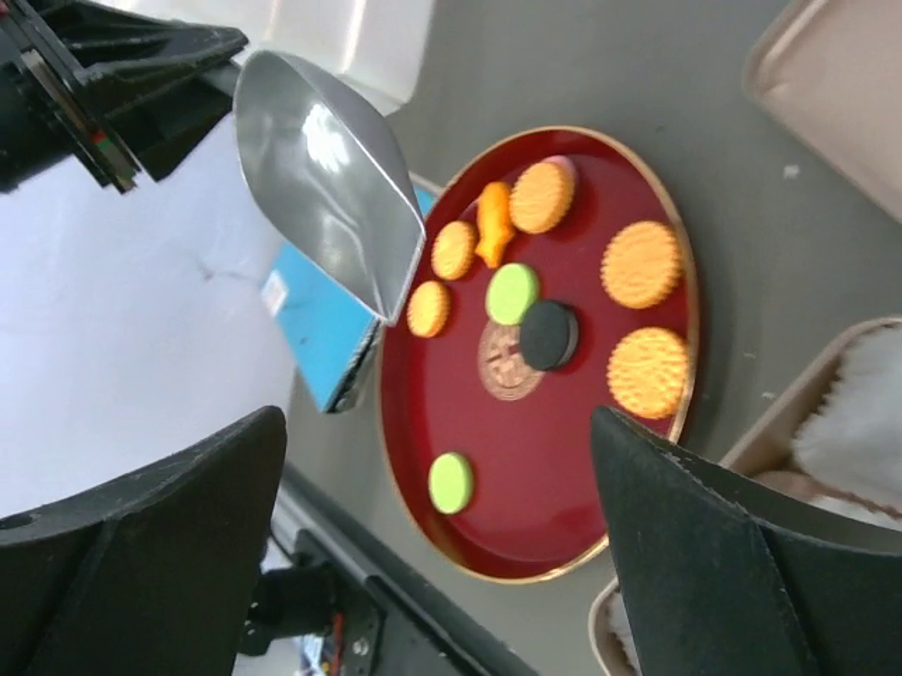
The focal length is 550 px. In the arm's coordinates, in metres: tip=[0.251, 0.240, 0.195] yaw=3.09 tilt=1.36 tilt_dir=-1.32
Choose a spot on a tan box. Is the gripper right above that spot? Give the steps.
Tan box: at (763, 449)
Spot straight below the gripper: (750, 465)
Error right in the picture ≈ 0.019 m
Error up in the picture ≈ 0.002 m
Picture right, in the arm's axes = (cos(yaw), sin(yaw)) = (cos(3.09), sin(3.09)) = (-0.999, 0.052)
Picture up, in the arm's axes = (-sin(yaw), cos(yaw)) = (-0.052, -0.999)
Move = error right × picture right + error up × picture up = 0.019 × (-0.999, 0.052) + 0.002 × (-0.052, -0.999) = (-0.019, -0.001) m
Goal = tip + move = (0.251, 0.240) + (-0.019, -0.001) = (0.232, 0.239) m
Length of the move = √((-0.019)² + (-0.001)²) = 0.019 m
Lined up (within 0.02 m)? 0.019 < 0.02, so yes
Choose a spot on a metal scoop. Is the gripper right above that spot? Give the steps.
Metal scoop: at (336, 217)
Spot straight below the gripper: (750, 465)
Error right in the picture ≈ -0.093 m
Error up in the picture ≈ 0.109 m
Picture right, in the arm's axes = (cos(yaw), sin(yaw)) = (cos(3.09), sin(3.09)) = (-0.999, 0.052)
Picture up, in the arm's axes = (-sin(yaw), cos(yaw)) = (-0.052, -0.999)
Move = error right × picture right + error up × picture up = -0.093 × (-0.999, 0.052) + 0.109 × (-0.052, -0.999) = (0.087, -0.114) m
Goal = tip + move = (0.251, 0.240) + (0.087, -0.114) = (0.338, 0.126) m
Length of the move = √(0.087² + (-0.114)²) = 0.143 m
Lined up (within 0.02 m)? 0.143 ≥ 0.02, so no
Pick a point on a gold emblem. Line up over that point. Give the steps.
Gold emblem: at (505, 373)
Spot straight below the gripper: (750, 465)
Error right in the picture ≈ -0.157 m
Error up in the picture ≈ 0.077 m
Picture right, in the arm's axes = (cos(yaw), sin(yaw)) = (cos(3.09), sin(3.09)) = (-0.999, 0.052)
Picture up, in the arm's axes = (-sin(yaw), cos(yaw)) = (-0.052, -0.999)
Move = error right × picture right + error up × picture up = -0.157 × (-0.999, 0.052) + 0.077 × (-0.052, -0.999) = (0.153, -0.085) m
Goal = tip + move = (0.251, 0.240) + (0.153, -0.085) = (0.404, 0.155) m
Length of the move = √(0.153² + (-0.085)²) = 0.175 m
Lined up already (within 0.02 m)? 0.175 ≥ 0.02, so no
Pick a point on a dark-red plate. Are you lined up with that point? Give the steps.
Dark-red plate: at (458, 393)
Spot straight below the gripper: (750, 465)
Error right in the picture ≈ -0.213 m
Error up in the picture ≈ 0.073 m
Picture right, in the arm's axes = (cos(yaw), sin(yaw)) = (cos(3.09), sin(3.09)) = (-0.999, 0.052)
Picture up, in the arm's axes = (-sin(yaw), cos(yaw)) = (-0.052, -0.999)
Move = error right × picture right + error up × picture up = -0.213 × (-0.999, 0.052) + 0.073 × (-0.052, -0.999) = (0.209, -0.084) m
Goal = tip + move = (0.251, 0.240) + (0.209, -0.084) = (0.460, 0.156) m
Length of the move = √(0.209² + (-0.084)²) = 0.225 m
Lined up (within 0.02 m)? 0.225 ≥ 0.02, so no
